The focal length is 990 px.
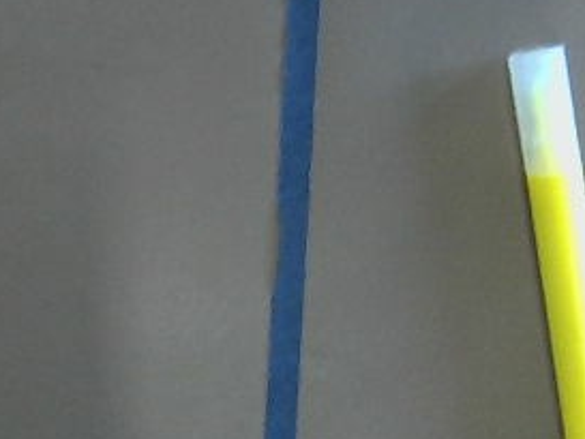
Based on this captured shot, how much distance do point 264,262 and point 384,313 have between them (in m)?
0.040

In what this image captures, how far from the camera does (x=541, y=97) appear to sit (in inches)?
11.86

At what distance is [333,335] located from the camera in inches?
12.44

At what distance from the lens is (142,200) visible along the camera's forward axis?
30.4 cm

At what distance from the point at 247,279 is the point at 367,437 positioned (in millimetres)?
63

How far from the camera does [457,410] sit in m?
0.323

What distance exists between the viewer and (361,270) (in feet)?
1.025

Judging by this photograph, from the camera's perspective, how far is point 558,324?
31.5cm

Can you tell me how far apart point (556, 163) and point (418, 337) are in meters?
0.067

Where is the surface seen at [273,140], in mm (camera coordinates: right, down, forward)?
(-6, -24, 303)

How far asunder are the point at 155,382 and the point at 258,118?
0.090m

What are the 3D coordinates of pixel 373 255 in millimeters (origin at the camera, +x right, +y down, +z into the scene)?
(24, 11, 312)

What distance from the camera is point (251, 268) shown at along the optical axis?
310 mm

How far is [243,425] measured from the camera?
320 millimetres

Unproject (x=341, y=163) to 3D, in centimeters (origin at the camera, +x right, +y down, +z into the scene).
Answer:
(1.5, -1.7, 30.6)

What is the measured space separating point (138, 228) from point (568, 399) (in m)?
0.141

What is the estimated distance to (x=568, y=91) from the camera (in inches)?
11.88

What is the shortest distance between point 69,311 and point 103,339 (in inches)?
0.55
